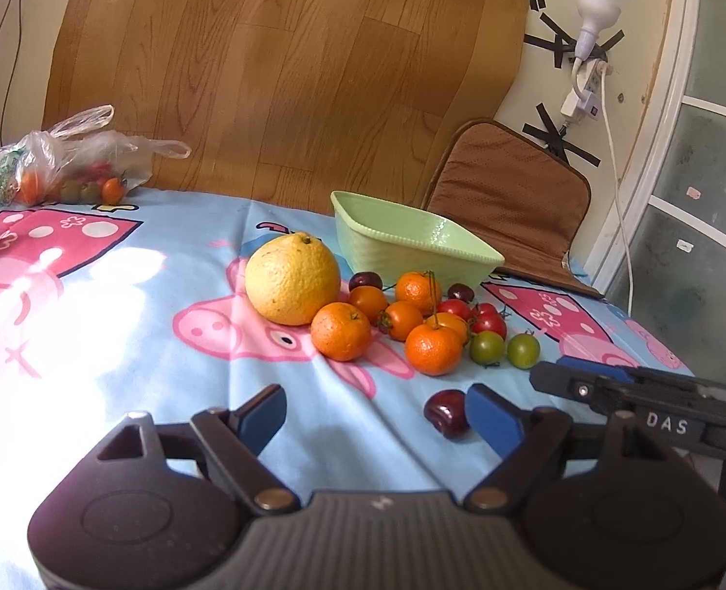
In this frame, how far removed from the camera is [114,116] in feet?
1.376

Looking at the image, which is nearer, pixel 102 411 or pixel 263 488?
pixel 263 488

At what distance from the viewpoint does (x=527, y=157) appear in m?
0.585

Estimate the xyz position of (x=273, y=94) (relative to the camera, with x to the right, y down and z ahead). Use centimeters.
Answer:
(-13.5, -29.5, 46.4)

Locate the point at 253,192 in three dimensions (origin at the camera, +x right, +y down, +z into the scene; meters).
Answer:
(-0.169, -0.158, 0.527)

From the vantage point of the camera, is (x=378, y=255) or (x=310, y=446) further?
(x=378, y=255)

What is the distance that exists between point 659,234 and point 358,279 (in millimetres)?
733

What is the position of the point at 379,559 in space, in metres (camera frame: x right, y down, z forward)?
(0.002, 0.039, 0.043)

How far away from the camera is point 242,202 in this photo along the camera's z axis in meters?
0.466

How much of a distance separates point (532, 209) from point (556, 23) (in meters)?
0.396

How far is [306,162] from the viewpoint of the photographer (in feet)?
1.772

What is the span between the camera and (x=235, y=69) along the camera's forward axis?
0.433 metres

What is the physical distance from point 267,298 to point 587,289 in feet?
1.867

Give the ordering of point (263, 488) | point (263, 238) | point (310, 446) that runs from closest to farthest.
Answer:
point (263, 488) → point (310, 446) → point (263, 238)

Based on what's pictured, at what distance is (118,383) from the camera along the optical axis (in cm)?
15.4

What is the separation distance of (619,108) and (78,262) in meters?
0.967

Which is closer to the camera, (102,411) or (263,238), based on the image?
(102,411)

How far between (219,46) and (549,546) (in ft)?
1.958

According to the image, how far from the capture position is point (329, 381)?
204 millimetres

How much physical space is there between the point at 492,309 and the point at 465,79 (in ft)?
1.316

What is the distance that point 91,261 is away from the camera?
0.768ft

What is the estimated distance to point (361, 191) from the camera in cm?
58.4

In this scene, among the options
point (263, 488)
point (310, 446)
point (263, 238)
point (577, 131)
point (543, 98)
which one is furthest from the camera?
point (577, 131)
